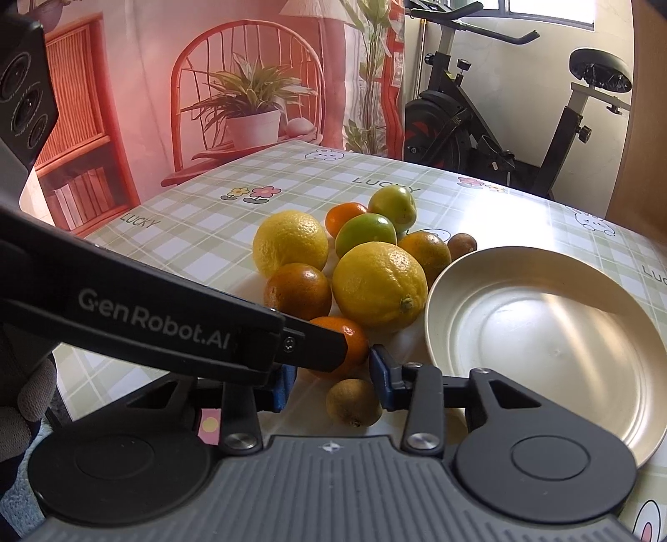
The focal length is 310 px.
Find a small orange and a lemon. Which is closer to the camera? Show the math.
Small orange: at (357, 343), depth: about 15.2 cm
Lemon: at (290, 236), depth: about 20.6 cm
Comparison: 15.2 < 20.6
Closer to the camera: small orange
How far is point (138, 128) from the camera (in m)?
0.507
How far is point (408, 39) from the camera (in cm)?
112.9
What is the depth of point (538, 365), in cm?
15.7
